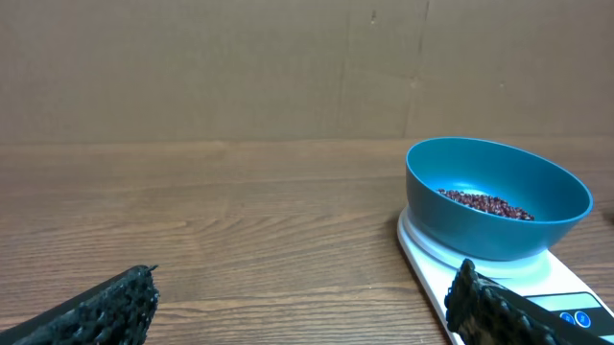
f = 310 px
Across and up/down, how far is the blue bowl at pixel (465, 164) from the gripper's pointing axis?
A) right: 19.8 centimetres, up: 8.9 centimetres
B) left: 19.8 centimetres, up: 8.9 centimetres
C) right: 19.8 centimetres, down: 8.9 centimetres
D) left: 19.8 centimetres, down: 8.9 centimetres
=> C
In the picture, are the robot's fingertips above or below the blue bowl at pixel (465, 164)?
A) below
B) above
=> A
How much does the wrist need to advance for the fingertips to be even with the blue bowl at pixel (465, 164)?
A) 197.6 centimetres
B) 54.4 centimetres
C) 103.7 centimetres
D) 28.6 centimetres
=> D
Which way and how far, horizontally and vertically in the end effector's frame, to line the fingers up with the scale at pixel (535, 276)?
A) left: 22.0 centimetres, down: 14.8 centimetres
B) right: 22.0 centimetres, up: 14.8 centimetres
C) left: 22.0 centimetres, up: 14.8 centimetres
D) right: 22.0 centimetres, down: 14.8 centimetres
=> D
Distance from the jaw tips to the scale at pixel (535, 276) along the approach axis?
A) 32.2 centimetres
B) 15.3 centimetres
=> B
